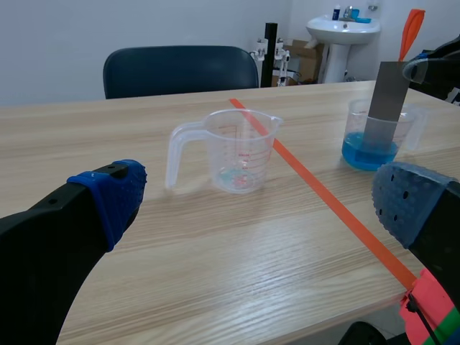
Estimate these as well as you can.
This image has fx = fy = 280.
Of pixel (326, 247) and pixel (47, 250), pixel (326, 247) is lower.
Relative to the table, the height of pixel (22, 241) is 18 cm.
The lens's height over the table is 22 cm.
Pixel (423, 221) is 17 cm above the table.
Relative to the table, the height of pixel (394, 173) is 17 cm.
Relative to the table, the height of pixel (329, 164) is 0 cm.
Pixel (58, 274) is 16 cm above the table.
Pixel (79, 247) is 16 cm above the table.
